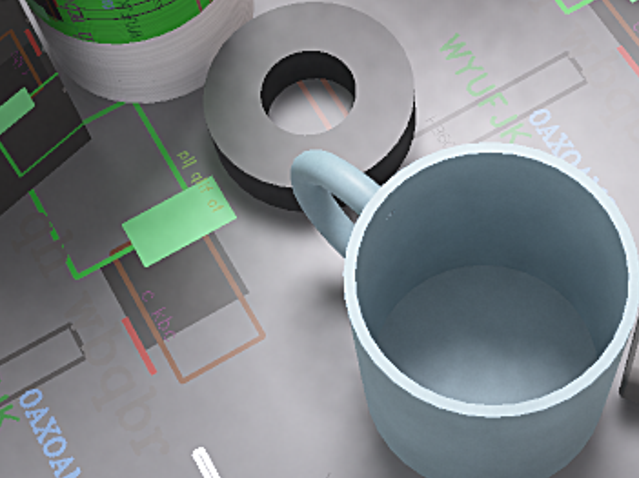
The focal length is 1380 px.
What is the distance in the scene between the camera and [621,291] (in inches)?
14.50

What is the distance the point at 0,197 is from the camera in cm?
46.4

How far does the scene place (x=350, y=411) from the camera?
1.427ft

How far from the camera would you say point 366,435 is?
0.431 m

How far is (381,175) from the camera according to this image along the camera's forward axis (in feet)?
1.500

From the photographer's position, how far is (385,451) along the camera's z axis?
42.9cm

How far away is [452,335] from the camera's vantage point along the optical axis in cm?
43.7
